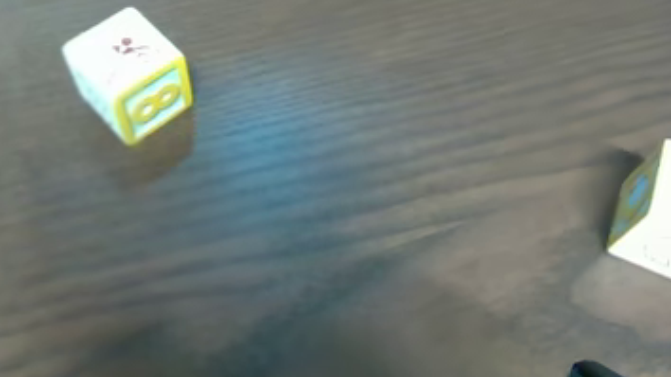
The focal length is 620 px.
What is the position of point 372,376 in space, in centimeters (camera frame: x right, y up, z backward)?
(1.0, -5.6, -18.7)

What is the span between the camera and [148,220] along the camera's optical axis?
0.20 meters

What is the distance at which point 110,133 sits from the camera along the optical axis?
0.721 feet

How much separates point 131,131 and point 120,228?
3.5 centimetres

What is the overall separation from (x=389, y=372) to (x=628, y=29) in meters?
0.18

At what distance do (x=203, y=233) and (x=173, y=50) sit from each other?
0.207 feet

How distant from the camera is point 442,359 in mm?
192

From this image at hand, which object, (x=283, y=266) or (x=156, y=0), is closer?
(x=283, y=266)

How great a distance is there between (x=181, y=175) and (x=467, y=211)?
10.0 centimetres

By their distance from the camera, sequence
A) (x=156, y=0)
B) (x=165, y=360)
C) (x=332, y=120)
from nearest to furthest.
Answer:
1. (x=165, y=360)
2. (x=332, y=120)
3. (x=156, y=0)

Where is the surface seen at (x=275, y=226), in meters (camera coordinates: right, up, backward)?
(-0.021, -0.013, -0.208)

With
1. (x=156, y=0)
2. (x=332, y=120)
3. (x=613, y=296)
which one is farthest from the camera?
(x=156, y=0)

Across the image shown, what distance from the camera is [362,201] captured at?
0.708 feet

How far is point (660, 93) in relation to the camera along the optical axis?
0.25m

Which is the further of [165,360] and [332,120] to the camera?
[332,120]

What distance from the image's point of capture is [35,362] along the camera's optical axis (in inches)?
7.04

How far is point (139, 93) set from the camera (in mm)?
201

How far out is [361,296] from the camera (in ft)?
0.65

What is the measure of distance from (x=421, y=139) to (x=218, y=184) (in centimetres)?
7.6

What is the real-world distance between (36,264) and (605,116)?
212 millimetres

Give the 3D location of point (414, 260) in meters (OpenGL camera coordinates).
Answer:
(0.025, -0.024, -0.207)

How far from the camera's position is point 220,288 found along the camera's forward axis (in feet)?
0.64
